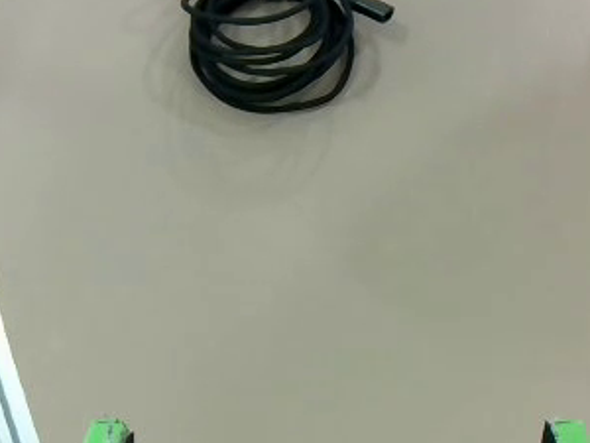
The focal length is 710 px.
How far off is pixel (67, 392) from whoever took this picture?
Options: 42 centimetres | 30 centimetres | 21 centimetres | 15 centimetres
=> 42 centimetres
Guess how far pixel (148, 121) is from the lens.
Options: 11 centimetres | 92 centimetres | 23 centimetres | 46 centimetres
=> 46 centimetres
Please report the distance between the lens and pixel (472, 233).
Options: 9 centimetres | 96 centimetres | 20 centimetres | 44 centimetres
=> 44 centimetres
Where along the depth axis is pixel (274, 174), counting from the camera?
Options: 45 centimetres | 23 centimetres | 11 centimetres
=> 45 centimetres
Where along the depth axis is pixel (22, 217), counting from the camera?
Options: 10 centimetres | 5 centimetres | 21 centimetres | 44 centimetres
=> 44 centimetres
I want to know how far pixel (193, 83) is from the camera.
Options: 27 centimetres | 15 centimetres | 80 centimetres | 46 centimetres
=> 46 centimetres
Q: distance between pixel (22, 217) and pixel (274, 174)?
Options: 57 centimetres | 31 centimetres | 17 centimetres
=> 17 centimetres
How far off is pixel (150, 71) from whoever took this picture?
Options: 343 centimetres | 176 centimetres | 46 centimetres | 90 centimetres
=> 46 centimetres
